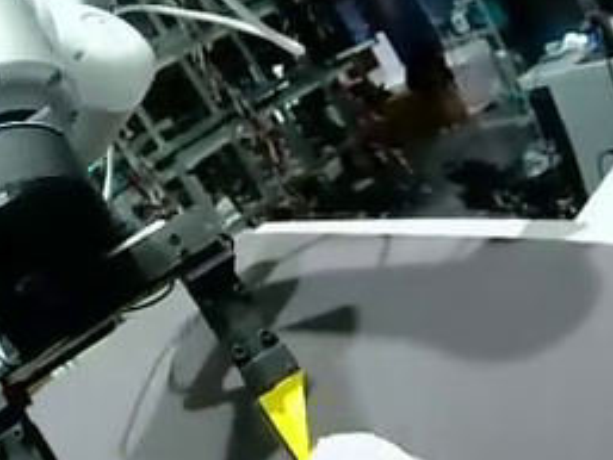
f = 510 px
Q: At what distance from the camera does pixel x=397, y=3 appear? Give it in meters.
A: Estimated at 4.211 m.
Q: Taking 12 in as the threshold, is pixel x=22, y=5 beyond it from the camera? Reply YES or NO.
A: NO
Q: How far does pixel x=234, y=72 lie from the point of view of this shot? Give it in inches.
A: Approximately 94.7 in.
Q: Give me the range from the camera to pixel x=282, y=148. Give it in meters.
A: About 2.622 m.
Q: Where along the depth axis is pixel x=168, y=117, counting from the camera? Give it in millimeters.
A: Looks like 2265 mm.
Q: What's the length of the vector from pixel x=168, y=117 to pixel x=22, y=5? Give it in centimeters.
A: Somewhere around 215.4 cm.
